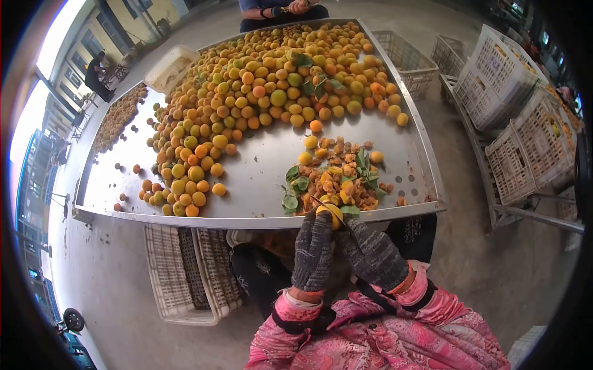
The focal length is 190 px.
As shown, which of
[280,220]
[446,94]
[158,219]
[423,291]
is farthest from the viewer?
[446,94]

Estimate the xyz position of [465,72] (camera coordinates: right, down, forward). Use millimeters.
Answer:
(902, -566, 618)

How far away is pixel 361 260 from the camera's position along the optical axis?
236 millimetres

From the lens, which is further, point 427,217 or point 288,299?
point 427,217

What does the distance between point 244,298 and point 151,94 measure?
4.423 feet

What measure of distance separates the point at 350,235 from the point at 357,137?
0.358 m

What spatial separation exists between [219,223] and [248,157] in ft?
0.711

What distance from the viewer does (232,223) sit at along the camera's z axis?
418mm

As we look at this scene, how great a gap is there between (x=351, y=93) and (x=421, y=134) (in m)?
0.246

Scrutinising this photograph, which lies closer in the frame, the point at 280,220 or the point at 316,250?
the point at 316,250

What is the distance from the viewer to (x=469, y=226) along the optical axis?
0.638 meters

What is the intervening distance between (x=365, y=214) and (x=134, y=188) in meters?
0.872

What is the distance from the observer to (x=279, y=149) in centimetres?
53.8

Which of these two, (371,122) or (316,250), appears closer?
(316,250)

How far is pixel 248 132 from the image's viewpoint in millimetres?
575

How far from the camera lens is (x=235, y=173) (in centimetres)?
53.4

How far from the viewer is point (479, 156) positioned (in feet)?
2.073

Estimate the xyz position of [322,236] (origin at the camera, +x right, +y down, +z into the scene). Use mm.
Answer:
(30, 81, 245)

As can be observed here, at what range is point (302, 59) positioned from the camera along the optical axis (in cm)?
50.9

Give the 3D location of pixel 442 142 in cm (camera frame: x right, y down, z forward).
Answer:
(80.4, -19.1, 83.8)

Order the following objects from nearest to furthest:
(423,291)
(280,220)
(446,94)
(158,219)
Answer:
(423,291) → (280,220) → (158,219) → (446,94)

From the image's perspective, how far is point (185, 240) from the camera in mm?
850

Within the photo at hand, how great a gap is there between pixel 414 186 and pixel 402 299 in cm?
30.9
